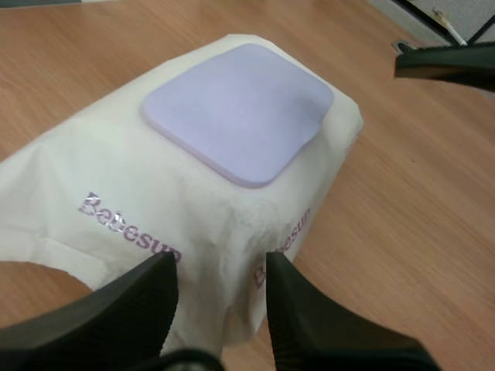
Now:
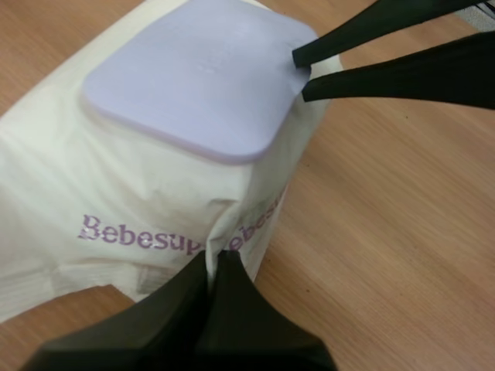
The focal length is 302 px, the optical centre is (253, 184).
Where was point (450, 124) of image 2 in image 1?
[454, 171]
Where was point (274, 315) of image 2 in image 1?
on the gripper
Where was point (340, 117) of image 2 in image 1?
[353, 158]
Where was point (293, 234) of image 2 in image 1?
[307, 260]
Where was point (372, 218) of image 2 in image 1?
[379, 252]
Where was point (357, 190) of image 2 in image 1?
[366, 225]
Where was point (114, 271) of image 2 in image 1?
moved
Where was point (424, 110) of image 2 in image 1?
[430, 156]
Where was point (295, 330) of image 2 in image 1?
on the gripper
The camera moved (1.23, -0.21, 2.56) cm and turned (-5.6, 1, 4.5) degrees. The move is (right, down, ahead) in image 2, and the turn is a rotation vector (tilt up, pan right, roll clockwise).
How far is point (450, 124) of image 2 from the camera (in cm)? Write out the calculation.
In image 1: (454, 171)
Lens distortion: small
With the camera's turn undone = (454, 171) rotated by (5.6, -1, -4.5) degrees = (446, 126)
Parallax in x = 446 - 450 = -4 px, too small to triangulate
Depth by eye: about 33.0 cm
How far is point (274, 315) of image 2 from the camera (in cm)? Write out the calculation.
In image 1: it moves with the camera, so can't triangulate
Depth by eye: about 7.0 cm
